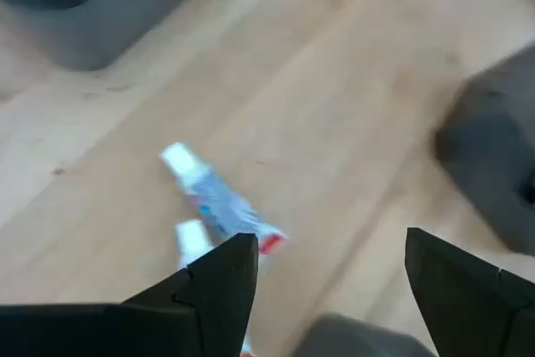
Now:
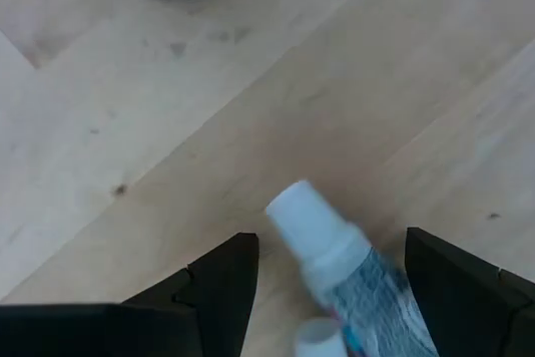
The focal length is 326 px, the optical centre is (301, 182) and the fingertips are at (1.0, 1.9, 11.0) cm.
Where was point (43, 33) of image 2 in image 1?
out of view
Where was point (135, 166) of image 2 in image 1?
[67, 157]
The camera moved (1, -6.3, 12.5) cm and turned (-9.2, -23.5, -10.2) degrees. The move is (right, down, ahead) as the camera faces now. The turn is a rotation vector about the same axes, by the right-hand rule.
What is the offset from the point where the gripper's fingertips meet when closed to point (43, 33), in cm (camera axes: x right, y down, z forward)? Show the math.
Same point in image 1: out of view, so can't triangulate
Depth ≈ 10.9 cm
Right of the camera ≈ -8.8 cm
Down from the camera ≈ -5.0 cm
Offset = (right, down, depth) - fingertips = (-8.8, -5.0, 10.9) - (1.0, 1.9, 11.0) = (-9.8, -6.9, -0.1) cm
Between the fingers? no
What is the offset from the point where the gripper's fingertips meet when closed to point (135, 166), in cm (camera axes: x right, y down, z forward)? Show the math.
Same point in image 1: (67, 157)
Lens distortion: small
Corrected for the turn = (67, 157) rotated by (9.2, 23.5, 10.2) degrees = (237, 87)
Parallax in x = 237 - 135 = 102 px
Pixels from centre = 237 - 301 = -64 px
Depth = (focal length * move right - pixels from centre * move ahead) / parallax = (326 * 1 - (-64) * 12.5) / 102 = (326 - (-800)) / 102 = 1126 / 102 = 11.0 cm
Right of the camera = (x - centre x) * depth / focal length = (135 - 301) * 11.0 / 326 = -5.6 cm
Down from the camera = (y - centre y) * depth / focal length = (166 - 182) * 11.0 / 326 = -0.5 cm
Offset = (right, down, depth) - fingertips = (-5.6, -0.5, 11.0) - (1.0, 1.9, 11.0) = (-6.6, -2.4, 0.0) cm
Between the fingers? no
